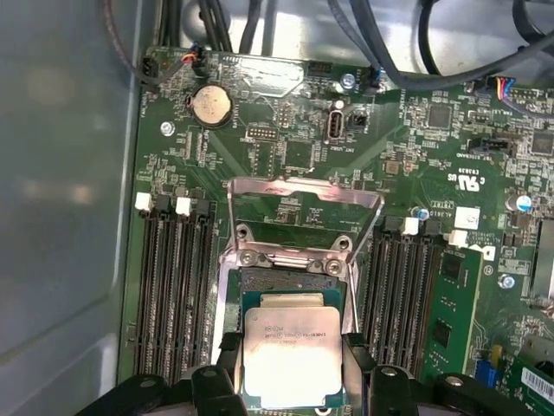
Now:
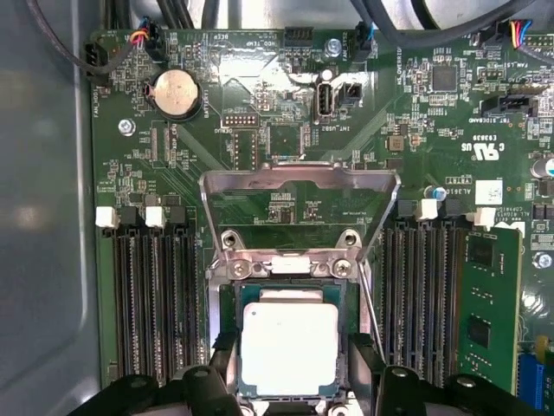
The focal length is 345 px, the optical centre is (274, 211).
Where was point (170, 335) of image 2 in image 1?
[182, 307]
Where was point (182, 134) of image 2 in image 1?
[212, 139]
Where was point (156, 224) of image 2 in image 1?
[184, 212]
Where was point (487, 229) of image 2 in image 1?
[458, 248]
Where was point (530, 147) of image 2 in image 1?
[506, 184]
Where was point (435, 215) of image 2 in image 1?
[416, 232]
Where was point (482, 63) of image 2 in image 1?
[473, 108]
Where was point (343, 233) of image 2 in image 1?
[338, 238]
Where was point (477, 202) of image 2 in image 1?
[456, 225]
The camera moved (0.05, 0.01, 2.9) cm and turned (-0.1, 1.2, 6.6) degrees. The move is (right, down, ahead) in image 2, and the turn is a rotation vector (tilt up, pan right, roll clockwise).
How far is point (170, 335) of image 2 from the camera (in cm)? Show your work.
Match in image 1: (182, 307)
Lens distortion: small
Corrected for the turn = (182, 307) rotated by (0.1, -1.2, -6.6) degrees = (186, 317)
Parallax in y = 317 − 335 = -18 px
Pixels from centre = 317 − 211 = 106 px
Depth = (focal length × move down − pixels from centre × move ahead) ÷ parallax = (345 × 0.01 − 106 × 2.9) ÷ (-18) = (3.45 − 307.4) ÷ (-18) = -303.95 ÷ (-18) = 16.9 cm
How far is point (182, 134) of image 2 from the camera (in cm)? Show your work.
Match in image 1: (212, 139)
Lens distortion: small
Corrected for the turn = (212, 139) rotated by (0.1, -1.2, -6.6) degrees = (197, 146)
Parallax in x = 197 − 182 = 15 px
Pixels from centre = 197 − 274 = -77 px
Depth = (focal length × move right − pixels from centre × move ahead) ÷ parallax = (345 × 0.05 − (-77) × 2.9) ÷ 15 = (17.25 − (-223.3)) ÷ 15 = 240.55 ÷ 15 = 16.0 cm
